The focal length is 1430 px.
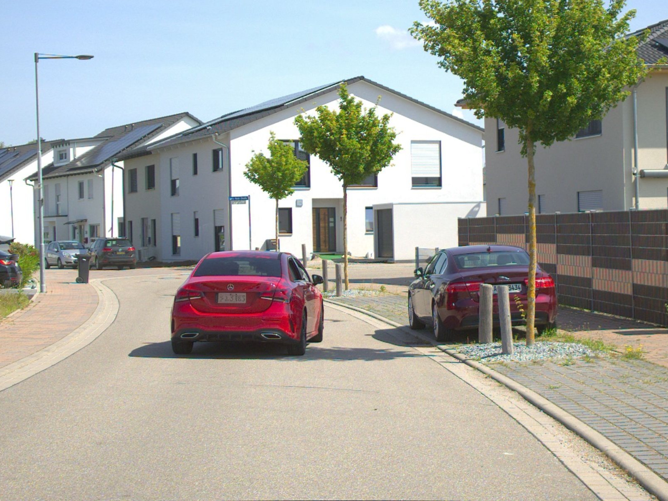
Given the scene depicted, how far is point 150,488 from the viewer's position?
29.1ft

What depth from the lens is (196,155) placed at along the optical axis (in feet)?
233

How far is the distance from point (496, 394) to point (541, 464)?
15.3 feet

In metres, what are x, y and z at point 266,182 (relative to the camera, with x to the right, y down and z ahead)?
(-3.06, -3.04, 64.64)

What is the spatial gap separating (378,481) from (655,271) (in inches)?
591

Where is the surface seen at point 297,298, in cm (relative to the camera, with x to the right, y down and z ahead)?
(-47, 61, 1844)

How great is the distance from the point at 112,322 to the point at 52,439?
15.5 m

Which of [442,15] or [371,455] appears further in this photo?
[442,15]

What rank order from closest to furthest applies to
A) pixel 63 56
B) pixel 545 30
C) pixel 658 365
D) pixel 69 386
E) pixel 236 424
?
pixel 236 424, pixel 69 386, pixel 658 365, pixel 545 30, pixel 63 56

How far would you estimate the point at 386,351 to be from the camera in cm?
2057

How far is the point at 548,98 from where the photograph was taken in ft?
59.9

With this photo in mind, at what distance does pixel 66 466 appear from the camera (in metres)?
9.70

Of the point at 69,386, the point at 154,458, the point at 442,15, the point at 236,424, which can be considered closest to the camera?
the point at 154,458

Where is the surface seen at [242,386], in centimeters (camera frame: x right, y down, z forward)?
(-98, 145, 1537)

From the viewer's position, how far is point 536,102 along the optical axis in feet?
60.6

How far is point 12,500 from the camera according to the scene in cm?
833

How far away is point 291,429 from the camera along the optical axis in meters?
11.7

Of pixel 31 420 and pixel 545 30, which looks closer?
pixel 31 420

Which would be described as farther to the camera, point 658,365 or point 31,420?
point 658,365

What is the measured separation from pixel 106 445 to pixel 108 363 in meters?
7.49

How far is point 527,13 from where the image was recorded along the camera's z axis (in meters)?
18.9

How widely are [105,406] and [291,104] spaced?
178ft

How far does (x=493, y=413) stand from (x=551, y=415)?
1.72ft
